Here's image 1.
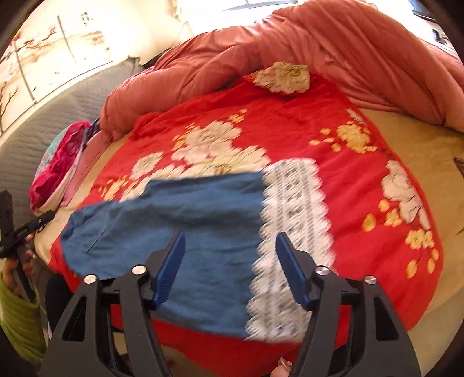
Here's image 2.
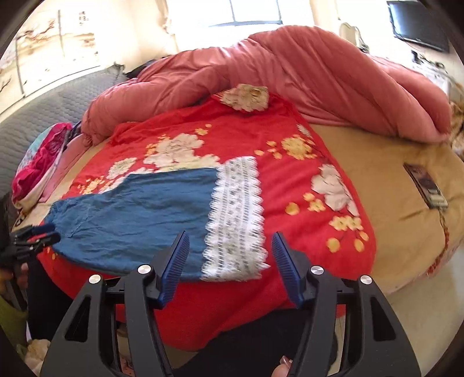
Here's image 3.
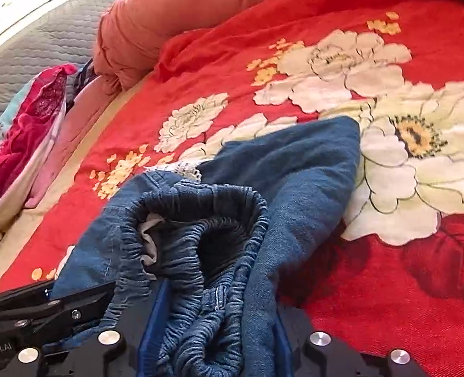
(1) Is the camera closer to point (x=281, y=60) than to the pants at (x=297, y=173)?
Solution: Nope
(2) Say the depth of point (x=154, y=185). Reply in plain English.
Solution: It's about 181 millimeters away.
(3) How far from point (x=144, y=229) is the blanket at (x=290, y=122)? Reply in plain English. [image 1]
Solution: Somewhere around 349 millimeters.
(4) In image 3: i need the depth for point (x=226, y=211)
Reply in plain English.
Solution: Looks like 127 millimeters.
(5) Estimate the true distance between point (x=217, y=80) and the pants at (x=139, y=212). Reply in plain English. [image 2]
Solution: Somewhere around 525 millimeters.
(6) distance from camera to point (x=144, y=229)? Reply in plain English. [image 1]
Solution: The depth is 243 millimeters.
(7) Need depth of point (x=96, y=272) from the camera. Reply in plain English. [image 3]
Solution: It's 154 millimeters away.
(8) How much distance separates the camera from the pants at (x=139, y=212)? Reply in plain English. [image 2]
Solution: Around 278 millimeters.
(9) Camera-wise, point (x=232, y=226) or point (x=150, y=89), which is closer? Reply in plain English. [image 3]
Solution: Point (x=232, y=226) sits closer.
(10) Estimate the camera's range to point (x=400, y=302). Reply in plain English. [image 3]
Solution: Around 90 millimeters.
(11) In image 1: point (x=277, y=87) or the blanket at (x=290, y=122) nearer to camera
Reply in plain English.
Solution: The blanket at (x=290, y=122), it seems.
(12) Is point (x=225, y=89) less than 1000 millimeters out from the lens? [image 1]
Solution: Yep
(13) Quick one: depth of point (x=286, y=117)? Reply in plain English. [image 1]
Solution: 367 millimeters, roughly.
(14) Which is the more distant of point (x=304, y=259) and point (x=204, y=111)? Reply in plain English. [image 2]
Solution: Point (x=204, y=111) is deeper.
